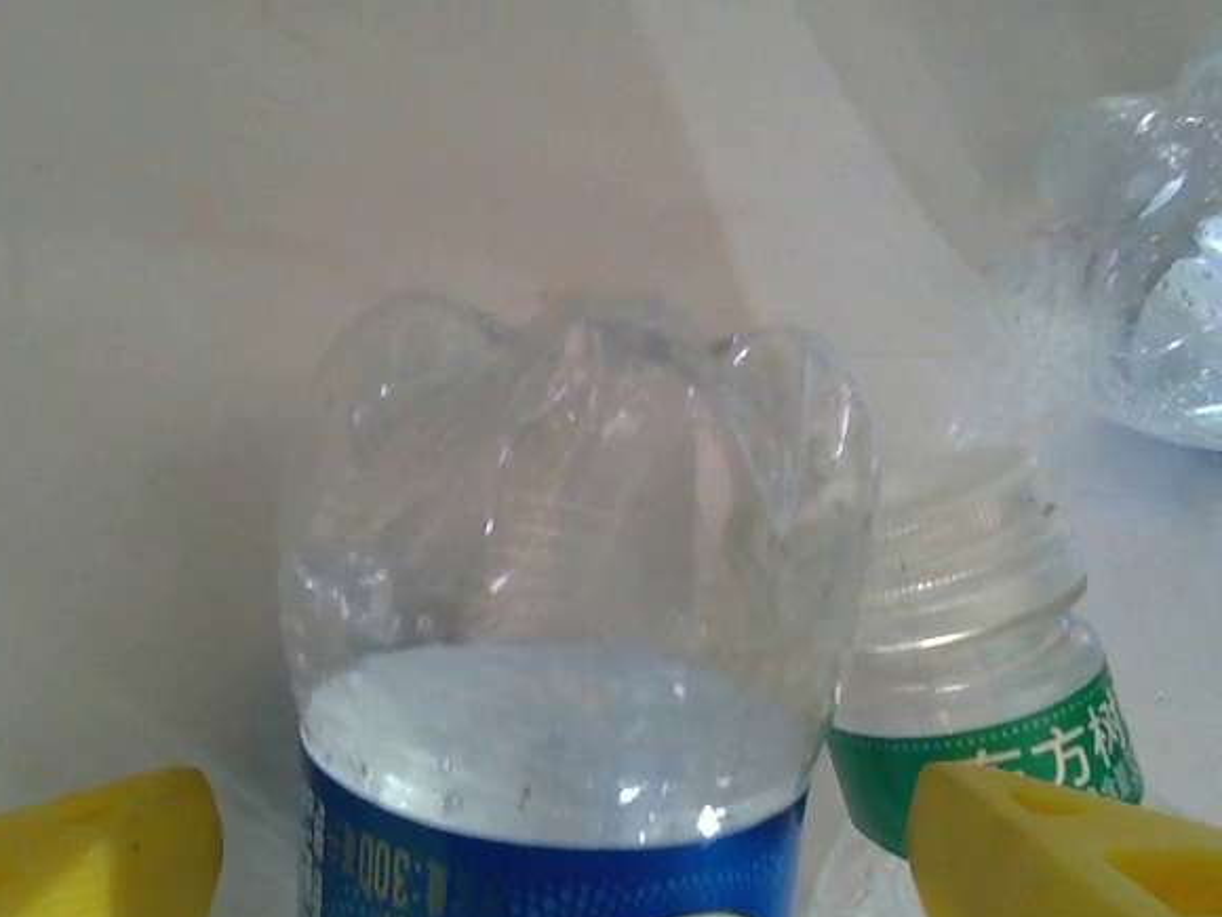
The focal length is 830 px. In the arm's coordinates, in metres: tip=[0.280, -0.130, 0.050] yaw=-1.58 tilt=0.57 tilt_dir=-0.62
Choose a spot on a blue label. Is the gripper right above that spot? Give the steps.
Blue label: at (548, 903)
Going straight down, the gripper lands at: (562, 809)
Error right in the image ≈ -0.009 m
Error up in the image ≈ 0.001 m
Image right, in the arm's axes = (cos(yaw), sin(yaw)) = (cos(-1.58), sin(-1.58)) = (-0.009, -1.000)
Image up, in the arm's axes = (-sin(yaw), cos(yaw)) = (1.000, -0.009)
Move = error right * image right + error up * image up = -0.009 * (-0.009, -1.000) + 0.001 * (1.000, -0.009) = (0.001, 0.009) m
New position = tip + move = (0.280, -0.130) + (0.001, 0.009) = (0.281, -0.121) m
Distance to move = sqrt(0.001^2 + 0.009^2) = 0.009 m
Lined up (within 0.02 m)? 0.009 < 0.02, so yes
